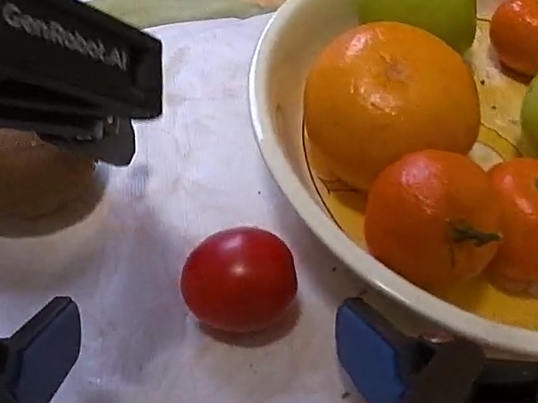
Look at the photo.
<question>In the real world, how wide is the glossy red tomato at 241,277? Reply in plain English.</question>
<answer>The physical width of the glossy red tomato at 241,277 comes out to 1.3 inches.</answer>
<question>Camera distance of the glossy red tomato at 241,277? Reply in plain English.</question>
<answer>The depth of the glossy red tomato at 241,277 is 6.4 inches.</answer>
